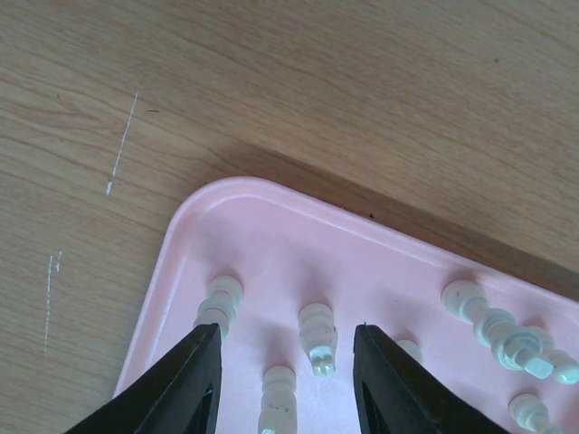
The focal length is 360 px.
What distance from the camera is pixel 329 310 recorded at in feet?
0.545

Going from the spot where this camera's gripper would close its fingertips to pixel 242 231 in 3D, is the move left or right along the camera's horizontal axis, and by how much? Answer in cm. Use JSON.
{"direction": "left", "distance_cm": 2.1}

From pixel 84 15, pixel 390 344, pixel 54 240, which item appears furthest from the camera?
pixel 54 240

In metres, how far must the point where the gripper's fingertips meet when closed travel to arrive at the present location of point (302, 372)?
0.090

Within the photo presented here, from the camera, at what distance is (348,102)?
150 millimetres

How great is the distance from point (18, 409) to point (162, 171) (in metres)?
0.148

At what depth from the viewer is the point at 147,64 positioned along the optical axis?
147 millimetres

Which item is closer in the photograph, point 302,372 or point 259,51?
point 259,51

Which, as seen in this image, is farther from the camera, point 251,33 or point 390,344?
point 251,33

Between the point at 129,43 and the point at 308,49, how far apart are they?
0.074 metres

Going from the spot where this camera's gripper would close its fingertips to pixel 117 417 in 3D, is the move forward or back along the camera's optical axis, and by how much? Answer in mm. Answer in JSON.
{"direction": "back", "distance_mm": 43}

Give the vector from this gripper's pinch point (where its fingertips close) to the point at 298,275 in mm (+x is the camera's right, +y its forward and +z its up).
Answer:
(5, 69, 8)

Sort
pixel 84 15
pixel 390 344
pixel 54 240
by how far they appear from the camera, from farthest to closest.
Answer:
1. pixel 54 240
2. pixel 84 15
3. pixel 390 344

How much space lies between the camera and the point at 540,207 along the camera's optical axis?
16.0 cm

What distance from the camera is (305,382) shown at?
0.176 meters

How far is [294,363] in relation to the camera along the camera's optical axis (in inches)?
6.83

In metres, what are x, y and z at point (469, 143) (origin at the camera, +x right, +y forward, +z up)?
(0.080, 0.154, 0.033)

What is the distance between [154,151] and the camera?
6.08 inches

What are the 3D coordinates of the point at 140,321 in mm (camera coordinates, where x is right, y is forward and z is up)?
(-64, 155, -45)

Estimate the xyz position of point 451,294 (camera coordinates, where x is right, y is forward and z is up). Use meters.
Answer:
(0.075, 0.160, -0.034)

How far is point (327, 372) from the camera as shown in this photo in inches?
5.23

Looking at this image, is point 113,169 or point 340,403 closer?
point 113,169

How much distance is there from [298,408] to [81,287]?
0.123m

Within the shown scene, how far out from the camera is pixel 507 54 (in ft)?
0.479

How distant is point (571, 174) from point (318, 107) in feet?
0.384

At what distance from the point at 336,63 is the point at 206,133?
0.204 feet

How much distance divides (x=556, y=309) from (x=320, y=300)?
0.110 m
